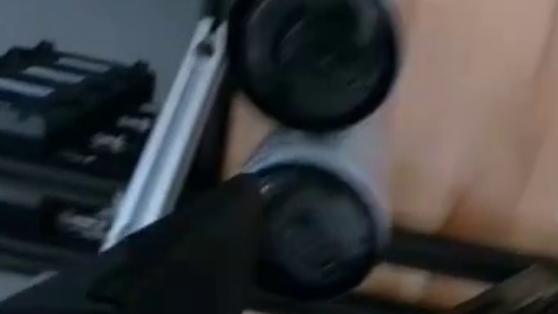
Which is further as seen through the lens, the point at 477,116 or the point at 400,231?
the point at 400,231

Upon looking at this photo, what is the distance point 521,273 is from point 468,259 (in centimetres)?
3.6

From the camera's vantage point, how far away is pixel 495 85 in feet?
1.018

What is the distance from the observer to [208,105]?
12.74 inches

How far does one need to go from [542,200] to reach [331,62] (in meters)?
0.236

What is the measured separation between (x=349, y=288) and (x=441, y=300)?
7.81 inches

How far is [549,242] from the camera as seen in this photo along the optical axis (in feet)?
1.114

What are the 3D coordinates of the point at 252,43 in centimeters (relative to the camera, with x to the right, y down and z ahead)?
(-0.8, -3.5, 16.7)

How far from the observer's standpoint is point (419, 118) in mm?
329

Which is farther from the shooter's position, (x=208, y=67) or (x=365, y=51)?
(x=208, y=67)

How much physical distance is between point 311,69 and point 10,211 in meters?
0.298

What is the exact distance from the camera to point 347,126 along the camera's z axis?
0.170m

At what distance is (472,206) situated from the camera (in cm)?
34.2

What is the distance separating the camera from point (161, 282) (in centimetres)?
7.0

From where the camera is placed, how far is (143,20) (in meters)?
1.135

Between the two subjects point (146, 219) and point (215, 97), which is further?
point (215, 97)

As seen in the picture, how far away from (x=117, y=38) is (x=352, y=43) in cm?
107.6

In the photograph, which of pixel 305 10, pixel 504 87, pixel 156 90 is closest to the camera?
pixel 305 10

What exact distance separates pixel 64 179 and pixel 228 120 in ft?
0.363

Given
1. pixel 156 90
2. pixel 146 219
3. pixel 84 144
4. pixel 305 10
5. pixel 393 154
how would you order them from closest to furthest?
pixel 305 10, pixel 146 219, pixel 393 154, pixel 84 144, pixel 156 90

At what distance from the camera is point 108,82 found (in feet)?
1.591

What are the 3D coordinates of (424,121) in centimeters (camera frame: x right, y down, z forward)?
(9.3, -2.2, 32.8)

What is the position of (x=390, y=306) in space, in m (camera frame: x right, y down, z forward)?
(0.078, 0.103, 0.370)
